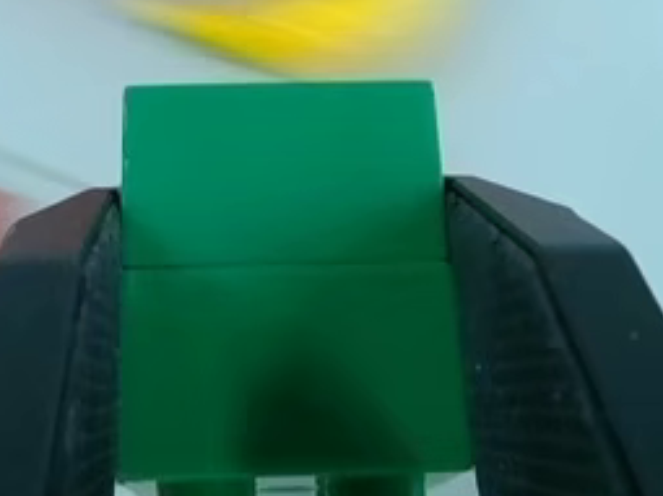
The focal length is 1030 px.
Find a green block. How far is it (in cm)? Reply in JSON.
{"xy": [243, 172], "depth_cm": 10.1}
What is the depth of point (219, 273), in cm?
9.7
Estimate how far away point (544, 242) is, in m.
0.078
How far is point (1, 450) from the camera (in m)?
0.062
